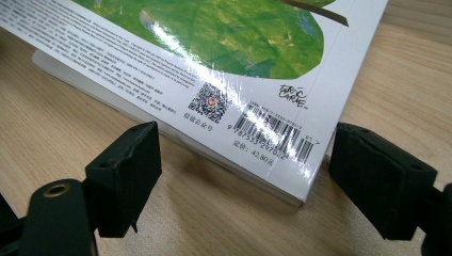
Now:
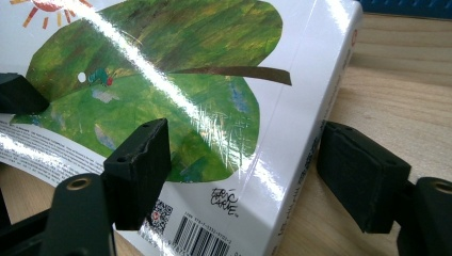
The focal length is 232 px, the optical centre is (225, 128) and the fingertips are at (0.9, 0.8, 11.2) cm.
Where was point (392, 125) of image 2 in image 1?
[413, 69]
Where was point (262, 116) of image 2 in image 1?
[326, 41]
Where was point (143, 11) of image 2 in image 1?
out of view
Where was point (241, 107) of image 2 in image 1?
[308, 30]
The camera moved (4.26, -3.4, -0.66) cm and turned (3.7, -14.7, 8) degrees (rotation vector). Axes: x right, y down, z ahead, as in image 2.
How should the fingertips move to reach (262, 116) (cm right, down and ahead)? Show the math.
In image 1: (326, 41)
Lens distortion: small
Without the rotation = (326, 41) rotated by (-3.7, 14.7, -8) degrees = (389, 27)
Parallax in x = 389 - 262 = 127 px
Pixels from centre = 389 - 225 = 164 px
Depth = (focal length * move right - pixels from centre * move ahead) / parallax = (232 * 4.26 - 164 * (-0.66)) / 127 = (988.32 - (-108.24)) / 127 = 1096.56 / 127 = 8.6 cm
Right of the camera = (x - centre x) * depth / focal length = (262 - 225) * 8.6 / 232 = 1.4 cm
Down from the camera = (y - centre y) * depth / focal length = (116 - 128) * 8.6 / 232 = -0.4 cm
From the fingertips = (right, down, depth) - fingertips = (1.4, -0.4, 8.6) - (0.9, 0.8, 11.2) = (0.5, -1.2, -2.6) cm
If I closed now, would that point be between the fingertips? no
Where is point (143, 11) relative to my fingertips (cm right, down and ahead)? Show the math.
In image 1: out of view, so can't triangulate
Depth by eye ≈ 11.5 cm
Right of the camera = (x - centre x) * depth / focal length = (143 - 225) * 11.5 / 232 = -4.1 cm
Down from the camera = (y - centre y) * depth / focal length = (11 - 128) * 11.5 / 232 = -5.8 cm
From the fingertips = (right, down, depth) - fingertips = (-4.1, -5.8, 11.5) - (0.9, 0.8, 11.2) = (-5.0, -6.6, 0.3) cm
If I closed now, would that point be between the fingertips? no
